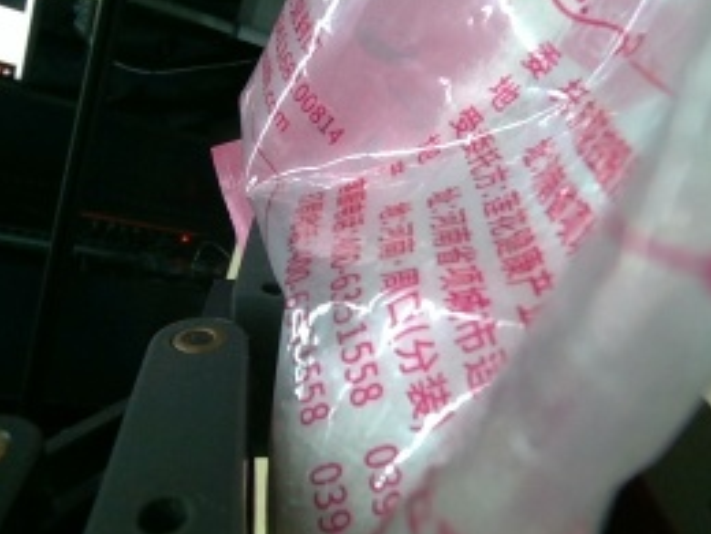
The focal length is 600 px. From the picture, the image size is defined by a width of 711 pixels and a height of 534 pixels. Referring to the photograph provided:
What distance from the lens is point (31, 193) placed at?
158.4 cm

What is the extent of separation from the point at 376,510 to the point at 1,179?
180.3 centimetres

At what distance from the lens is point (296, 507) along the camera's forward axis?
3.06 inches

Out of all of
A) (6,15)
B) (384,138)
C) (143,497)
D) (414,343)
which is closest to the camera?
(143,497)

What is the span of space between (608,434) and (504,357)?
15mm

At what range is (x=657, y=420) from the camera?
6.1 centimetres

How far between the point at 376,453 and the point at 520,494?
18mm

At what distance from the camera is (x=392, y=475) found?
0.073 metres

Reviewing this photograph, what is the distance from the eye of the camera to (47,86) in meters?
1.558

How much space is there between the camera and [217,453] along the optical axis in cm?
6.1

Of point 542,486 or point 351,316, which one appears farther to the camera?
point 351,316

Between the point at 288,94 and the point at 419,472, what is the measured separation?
8.0 cm

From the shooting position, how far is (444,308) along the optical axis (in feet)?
0.260

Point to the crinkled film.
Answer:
(463, 261)

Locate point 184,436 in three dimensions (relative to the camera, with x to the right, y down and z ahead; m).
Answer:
(-0.018, 0.018, 0.063)

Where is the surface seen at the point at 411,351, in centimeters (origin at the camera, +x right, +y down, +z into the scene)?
(0.7, 1.1, 7.8)

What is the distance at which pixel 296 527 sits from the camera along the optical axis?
0.077m

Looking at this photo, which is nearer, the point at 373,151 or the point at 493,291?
the point at 493,291
